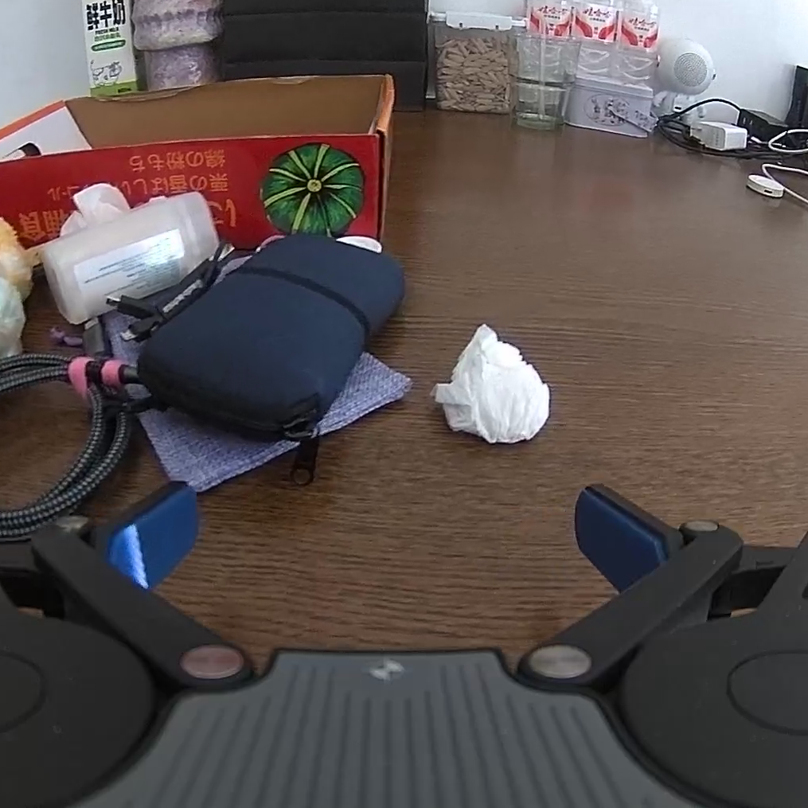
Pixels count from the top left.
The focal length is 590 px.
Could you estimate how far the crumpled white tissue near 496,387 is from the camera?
That's 212 mm.
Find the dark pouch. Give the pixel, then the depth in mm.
269,323, 210 mm
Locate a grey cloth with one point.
229,443
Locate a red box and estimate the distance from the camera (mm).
165,180, 316 mm
